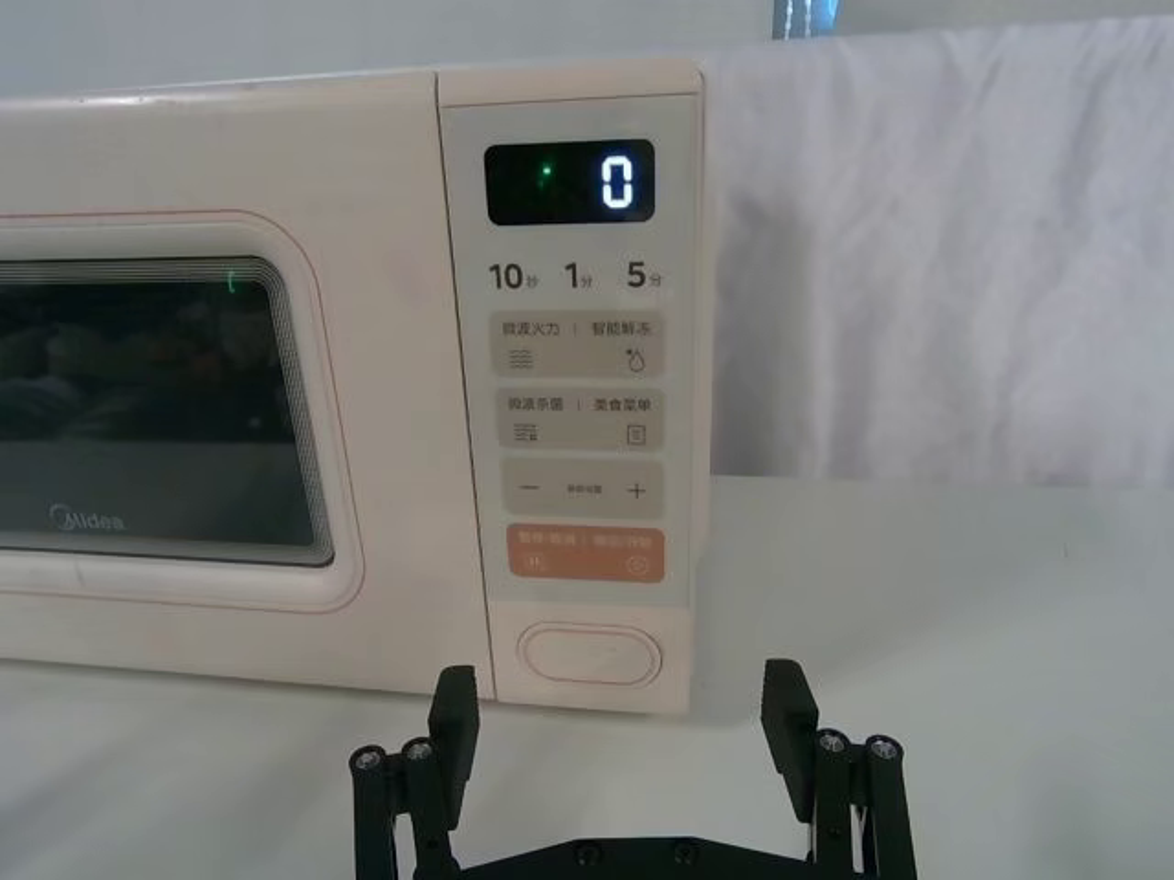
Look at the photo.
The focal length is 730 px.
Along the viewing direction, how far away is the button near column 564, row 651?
Somewhere near 29.0 cm.
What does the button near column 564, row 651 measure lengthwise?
Best guess, 5.7 cm.
